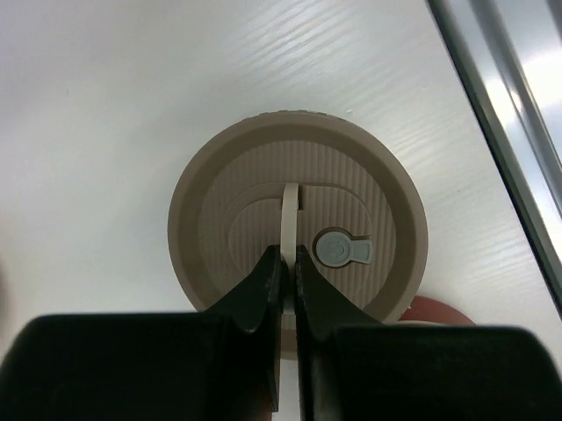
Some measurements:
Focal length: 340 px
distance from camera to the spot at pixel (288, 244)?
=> 13.3 centimetres.
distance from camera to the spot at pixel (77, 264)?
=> 23.9 centimetres.
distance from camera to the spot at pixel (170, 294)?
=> 23.3 centimetres.
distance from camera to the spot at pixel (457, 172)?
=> 18.7 centimetres.
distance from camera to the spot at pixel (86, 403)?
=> 3.0 centimetres.
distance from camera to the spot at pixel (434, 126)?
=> 18.4 centimetres.
